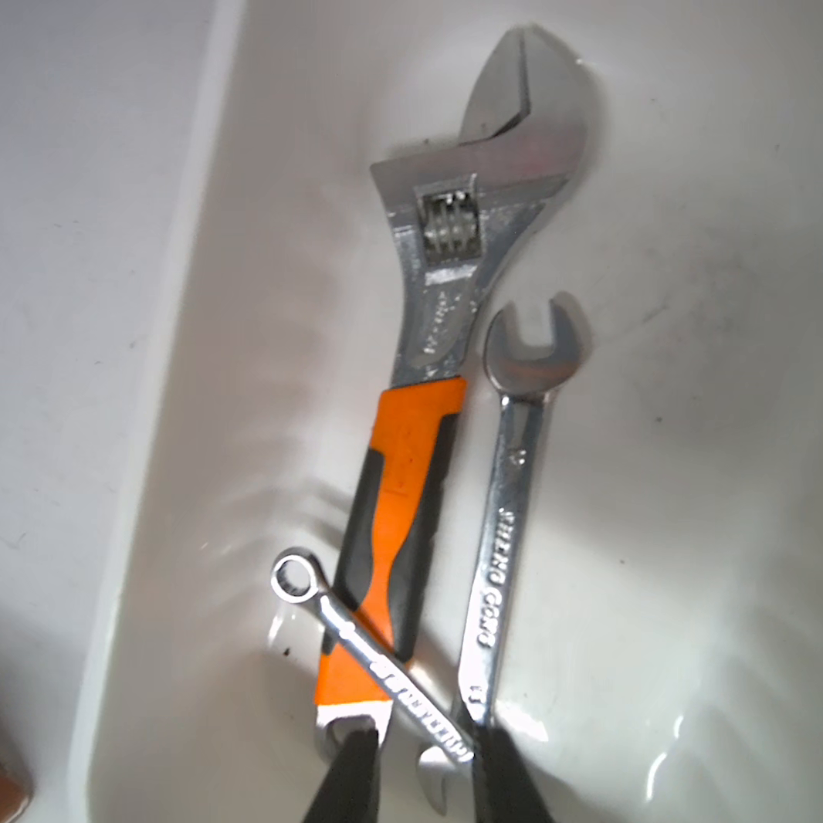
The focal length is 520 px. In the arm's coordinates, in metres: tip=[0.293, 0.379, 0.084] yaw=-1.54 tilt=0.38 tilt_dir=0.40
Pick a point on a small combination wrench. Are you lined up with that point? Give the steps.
Small combination wrench: at (367, 648)
Going straight down, the gripper lands at: (452, 612)
Gap right in the picture ≈ -0.023 m
Gap up in the picture ≈ -0.005 m
Picture right, in the arm's axes = (cos(yaw), sin(yaw)) = (cos(-1.54), sin(-1.54)) = (0.031, -1.000)
Picture up, in the arm's axes = (-sin(yaw), cos(yaw)) = (1.000, 0.031)
Move = gap right × picture right + gap up × picture up = -0.023 × (0.031, -1.000) + (-0.005) × (1.000, 0.031) = (-0.006, 0.023) m
Goal = tip + move = (0.293, 0.379) + (-0.006, 0.023) = (0.287, 0.402) m
Distance to move = √((-0.006)² + 0.023²) = 0.024 m
Lined up (within 0.02 m)? 0.024 ≥ 0.02, so no
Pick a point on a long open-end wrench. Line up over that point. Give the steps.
Long open-end wrench: at (512, 482)
Going straight down, the gripper lands at: (452, 612)
Gap right in the picture ≈ 0.017 m
Gap up in the picture ≈ 0.039 m
Picture right, in the arm's axes = (cos(yaw), sin(yaw)) = (cos(-1.54), sin(-1.54)) = (0.031, -1.000)
Picture up, in the arm's axes = (-sin(yaw), cos(yaw)) = (1.000, 0.031)
Move = gap right × picture right + gap up × picture up = 0.017 × (0.031, -1.000) + 0.039 × (1.000, 0.031) = (0.040, -0.016) m
Goal = tip + move = (0.293, 0.379) + (0.040, -0.016) = (0.333, 0.363) m
Distance to move = √(0.040² + (-0.016)²) = 0.043 m
Lined up before the move (within 0.02 m)? 0.043 ≥ 0.02, so no
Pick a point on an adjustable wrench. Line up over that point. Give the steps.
Adjustable wrench: at (413, 482)
Going straight down, the gripper lands at: (452, 612)
Gap right in the picture ≈ -0.011 m
Gap up in the picture ≈ 0.039 m
Picture right, in the arm's axes = (cos(yaw), sin(yaw)) = (cos(-1.54), sin(-1.54)) = (0.031, -1.000)
Picture up, in the arm's axes = (-sin(yaw), cos(yaw)) = (1.000, 0.031)
Move = gap right × picture right + gap up × picture up = -0.011 × (0.031, -1.000) + 0.039 × (1.000, 0.031) = (0.039, 0.012) m
Goal = tip + move = (0.293, 0.379) + (0.039, 0.012) = (0.332, 0.391) m
Distance to move = √(0.039² + 0.012²) = 0.041 m
Lined up before the move (within 0.02 m)? 0.041 ≥ 0.02, so no
